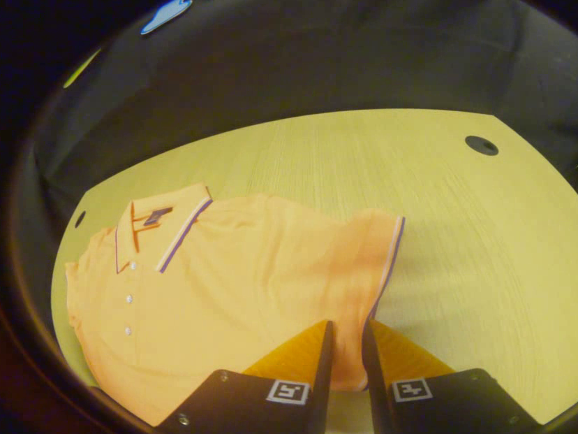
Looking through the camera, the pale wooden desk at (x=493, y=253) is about 0.13 m away.
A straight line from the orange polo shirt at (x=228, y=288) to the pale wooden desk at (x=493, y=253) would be 0.23 m long.
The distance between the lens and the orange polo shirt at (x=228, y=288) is 0.17 m.
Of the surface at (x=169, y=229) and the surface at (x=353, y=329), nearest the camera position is the surface at (x=353, y=329).
